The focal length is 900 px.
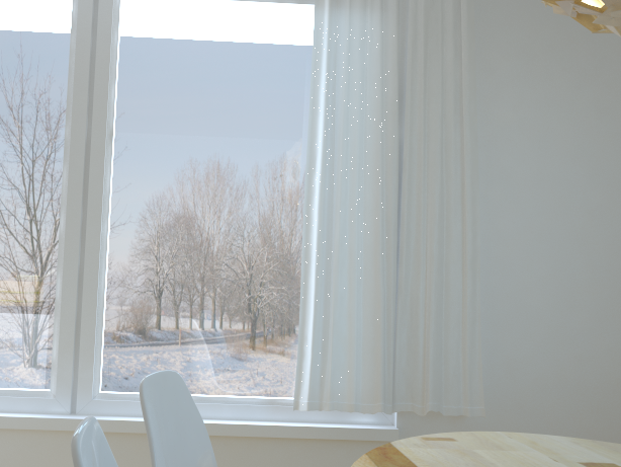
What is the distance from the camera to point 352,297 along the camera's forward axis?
3.73 m

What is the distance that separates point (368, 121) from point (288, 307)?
87cm

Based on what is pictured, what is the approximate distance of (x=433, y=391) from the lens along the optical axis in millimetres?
3728

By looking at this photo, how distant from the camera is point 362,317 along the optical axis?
3.74m

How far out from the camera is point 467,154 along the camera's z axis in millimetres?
3856

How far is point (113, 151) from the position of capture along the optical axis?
3852 millimetres

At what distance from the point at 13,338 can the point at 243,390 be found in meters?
1.01

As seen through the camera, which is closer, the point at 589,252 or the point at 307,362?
the point at 307,362

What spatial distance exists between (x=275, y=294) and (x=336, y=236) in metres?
0.39

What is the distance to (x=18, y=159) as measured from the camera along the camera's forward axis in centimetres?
380

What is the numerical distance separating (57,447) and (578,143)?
2.58 m

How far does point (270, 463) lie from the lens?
3.77m

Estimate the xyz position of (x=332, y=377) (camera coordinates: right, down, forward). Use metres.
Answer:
(0.09, 0.58, 3.69)

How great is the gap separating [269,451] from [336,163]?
124 centimetres

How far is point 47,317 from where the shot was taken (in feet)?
12.4

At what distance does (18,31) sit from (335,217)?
1.61 m

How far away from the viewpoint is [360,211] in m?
3.77

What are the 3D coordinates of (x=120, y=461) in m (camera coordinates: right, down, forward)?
(-0.79, 0.94, 3.69)

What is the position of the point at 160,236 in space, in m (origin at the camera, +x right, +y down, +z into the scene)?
(-0.65, 0.01, 3.86)
